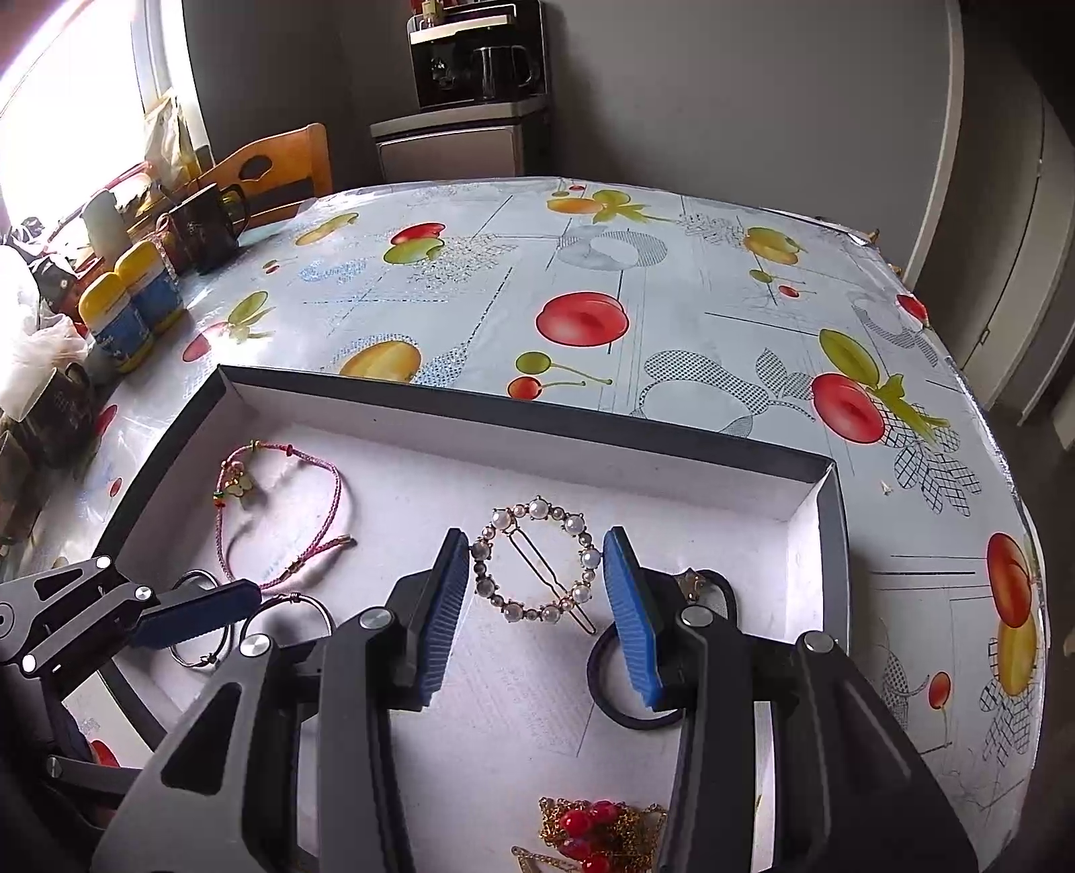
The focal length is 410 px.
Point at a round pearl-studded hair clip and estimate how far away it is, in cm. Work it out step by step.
Pixel: (505, 520)
Opposite edges: (530, 620), (540, 496)
Span in pixels = sqrt((540 - 530)**2 + (620 - 496)**2) = 124 px
True span ~ 4.0 cm
Distance = focal length * true span / span in pixels = 410 * 4.0 / 124 = 13.2 cm
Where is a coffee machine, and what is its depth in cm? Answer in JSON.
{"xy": [479, 122], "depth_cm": 75.4}
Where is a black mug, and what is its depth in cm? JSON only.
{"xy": [502, 86], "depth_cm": 79.7}
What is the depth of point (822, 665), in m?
0.055
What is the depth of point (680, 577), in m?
0.132
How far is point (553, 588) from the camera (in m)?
0.135
